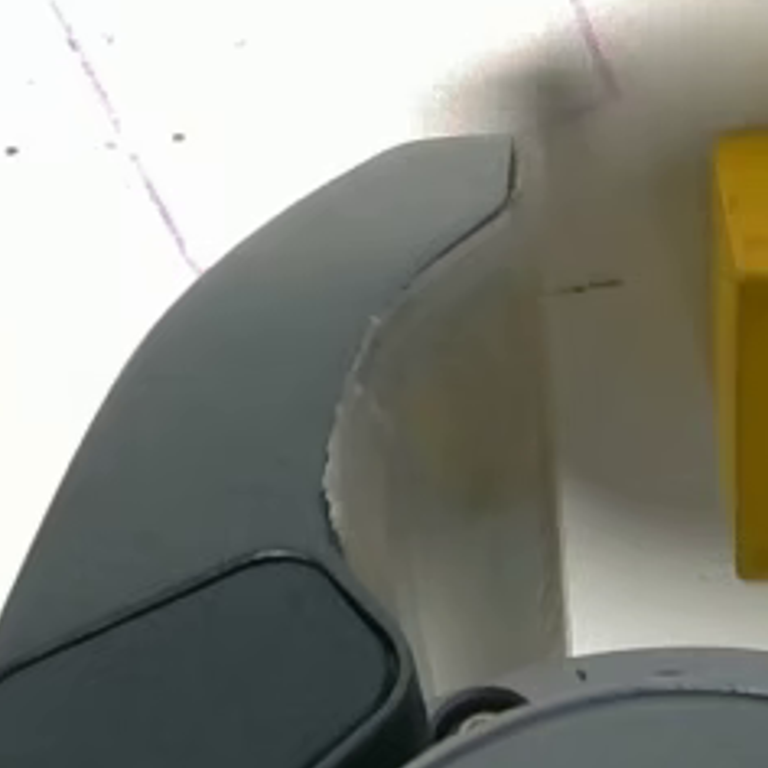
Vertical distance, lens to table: 0.142 m
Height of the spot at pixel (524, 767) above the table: 0.102 m
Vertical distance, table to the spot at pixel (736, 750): 0.101 m
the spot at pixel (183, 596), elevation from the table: 0.088 m
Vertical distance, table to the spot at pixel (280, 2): 0.000 m
